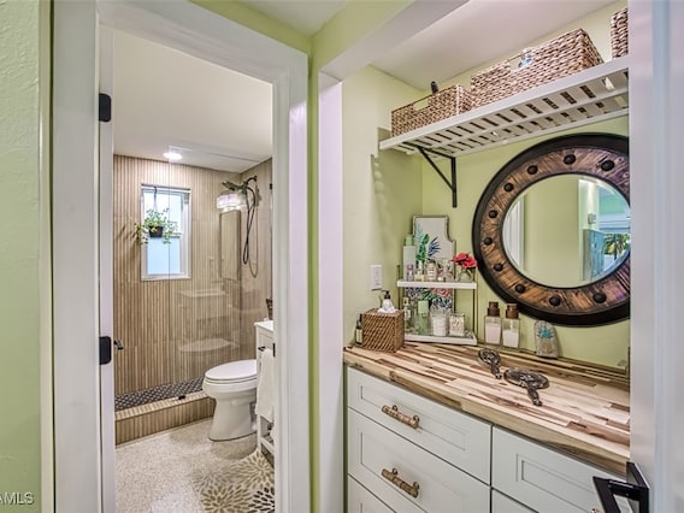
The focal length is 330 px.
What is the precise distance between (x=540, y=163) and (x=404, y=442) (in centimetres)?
124

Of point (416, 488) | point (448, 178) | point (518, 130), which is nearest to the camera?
point (416, 488)

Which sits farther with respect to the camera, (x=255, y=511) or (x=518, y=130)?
(x=255, y=511)

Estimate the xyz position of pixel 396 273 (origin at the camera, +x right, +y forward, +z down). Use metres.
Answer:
(0.28, 1.70, 0.09)

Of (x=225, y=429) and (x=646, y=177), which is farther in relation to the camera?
(x=225, y=429)

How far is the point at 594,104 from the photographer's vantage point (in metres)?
1.14

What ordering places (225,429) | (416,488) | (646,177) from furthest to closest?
1. (225,429)
2. (416,488)
3. (646,177)

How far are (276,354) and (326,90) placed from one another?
44.4 inches

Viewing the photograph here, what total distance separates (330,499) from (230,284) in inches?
92.1

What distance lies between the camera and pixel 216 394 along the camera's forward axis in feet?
7.64

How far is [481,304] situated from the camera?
1.60m

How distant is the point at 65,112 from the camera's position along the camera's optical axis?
33.7 inches

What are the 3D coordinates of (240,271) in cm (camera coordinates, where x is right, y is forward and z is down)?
(-103, 331, 15)

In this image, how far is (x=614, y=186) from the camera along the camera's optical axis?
4.03 ft

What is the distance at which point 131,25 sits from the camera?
1002mm

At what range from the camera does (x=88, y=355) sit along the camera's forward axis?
897 mm

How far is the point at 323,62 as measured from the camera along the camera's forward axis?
131 cm

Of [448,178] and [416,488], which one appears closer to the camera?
[416,488]

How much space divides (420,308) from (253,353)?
2.03 m

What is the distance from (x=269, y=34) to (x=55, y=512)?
164 cm

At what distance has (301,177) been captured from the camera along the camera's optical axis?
4.41 feet

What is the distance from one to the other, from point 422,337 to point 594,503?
86 cm

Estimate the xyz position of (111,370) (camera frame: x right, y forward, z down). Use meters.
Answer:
(-0.74, 1.05, 0.37)
